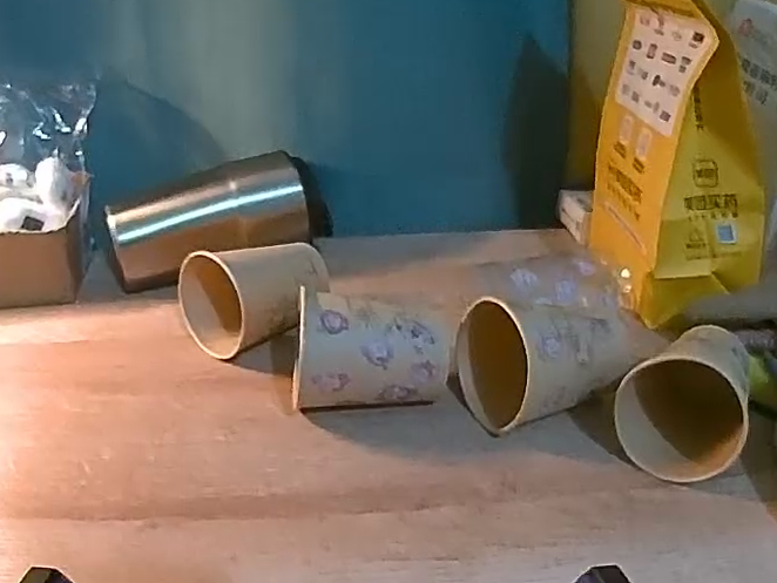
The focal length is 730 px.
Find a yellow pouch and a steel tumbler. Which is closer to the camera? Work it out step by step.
Yellow pouch: pixel (681, 161), depth ≈ 42.6 cm
Steel tumbler: pixel (211, 216), depth ≈ 54.3 cm
Compare the depths: 42.6 < 54.3
Closer: yellow pouch
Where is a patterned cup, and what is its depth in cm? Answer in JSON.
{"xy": [370, 351], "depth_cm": 39.2}
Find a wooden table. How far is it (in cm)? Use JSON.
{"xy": [217, 548], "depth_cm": 33.7}
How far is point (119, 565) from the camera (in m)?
0.33
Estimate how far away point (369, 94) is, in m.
0.59
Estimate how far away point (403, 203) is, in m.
0.65
